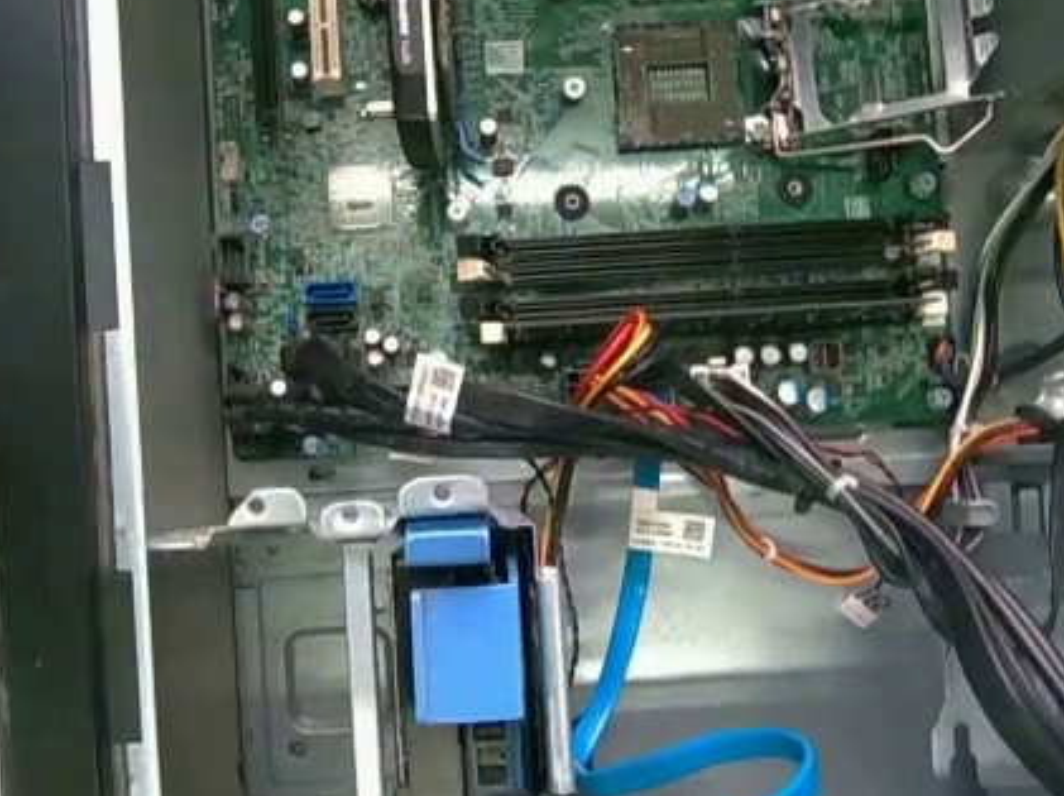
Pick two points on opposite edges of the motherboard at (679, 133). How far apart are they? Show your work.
Actual size ≈ 23.7 cm
Opposite edges: (213, 133), (931, 133)
Size in pixels = 931 − 213 = 718 px
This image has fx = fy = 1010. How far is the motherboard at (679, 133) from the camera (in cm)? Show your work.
Distance from the camera = focal length × actual size ÷ size in pixels = 1010 × 23.7 ÷ 718 = 33.3 cm
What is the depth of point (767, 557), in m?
0.327
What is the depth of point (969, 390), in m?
0.322
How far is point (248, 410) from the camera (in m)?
0.300
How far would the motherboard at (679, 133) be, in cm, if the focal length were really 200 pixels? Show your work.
Distance from the camera = focal length × actual size ÷ size in pixels = 200 × 23.7 ÷ 718 = 6.6 cm
